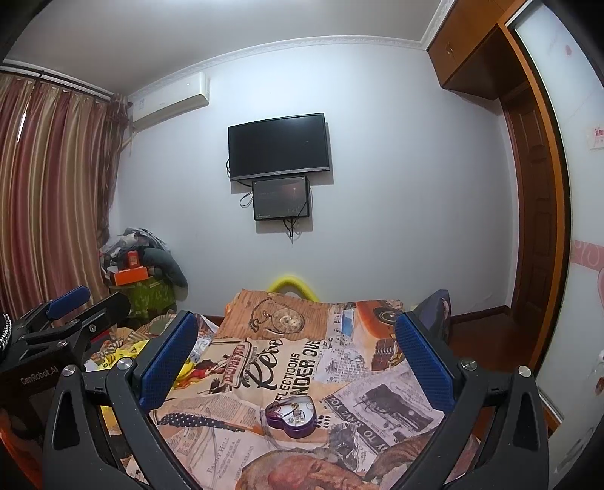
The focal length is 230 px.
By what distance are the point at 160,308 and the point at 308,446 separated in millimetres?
1699

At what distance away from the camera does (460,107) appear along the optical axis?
1.32 m

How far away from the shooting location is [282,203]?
1578 mm

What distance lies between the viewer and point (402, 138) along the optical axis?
4.784 feet

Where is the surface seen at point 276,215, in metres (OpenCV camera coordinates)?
(-0.122, -0.231, 1.595)

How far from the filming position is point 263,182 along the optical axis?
5.168 feet

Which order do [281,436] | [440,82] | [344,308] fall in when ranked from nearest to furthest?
[281,436] < [344,308] < [440,82]

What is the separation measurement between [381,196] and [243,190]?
100.7 cm

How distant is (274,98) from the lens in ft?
5.05

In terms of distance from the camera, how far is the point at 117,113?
1.52 m

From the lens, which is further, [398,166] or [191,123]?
[191,123]

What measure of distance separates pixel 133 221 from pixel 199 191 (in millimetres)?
821

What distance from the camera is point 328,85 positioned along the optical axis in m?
1.47

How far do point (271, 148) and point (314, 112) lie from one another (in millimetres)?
438

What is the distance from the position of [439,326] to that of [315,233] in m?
1.11

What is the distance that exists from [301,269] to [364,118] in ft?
4.03

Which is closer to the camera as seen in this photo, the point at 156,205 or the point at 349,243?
the point at 349,243

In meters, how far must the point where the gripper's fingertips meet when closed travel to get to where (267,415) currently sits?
0.37

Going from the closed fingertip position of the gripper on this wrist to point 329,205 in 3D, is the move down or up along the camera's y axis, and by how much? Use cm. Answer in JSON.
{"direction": "up", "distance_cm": 34.1}

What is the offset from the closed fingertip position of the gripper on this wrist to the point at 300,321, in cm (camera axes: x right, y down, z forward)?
(2.2, 24.3, 74.3)

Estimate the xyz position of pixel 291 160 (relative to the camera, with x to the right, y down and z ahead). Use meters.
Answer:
(-0.018, -0.616, 1.527)

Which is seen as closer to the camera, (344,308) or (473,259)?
(344,308)

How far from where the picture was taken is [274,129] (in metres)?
1.51

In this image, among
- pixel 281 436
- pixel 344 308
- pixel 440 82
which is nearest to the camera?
pixel 281 436

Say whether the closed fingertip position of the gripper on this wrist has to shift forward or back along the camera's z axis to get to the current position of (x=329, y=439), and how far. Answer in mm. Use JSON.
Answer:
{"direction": "forward", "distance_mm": 178}

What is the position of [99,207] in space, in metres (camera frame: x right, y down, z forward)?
(-1.803, -0.387, 1.564)

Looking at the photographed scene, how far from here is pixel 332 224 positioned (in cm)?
162.7
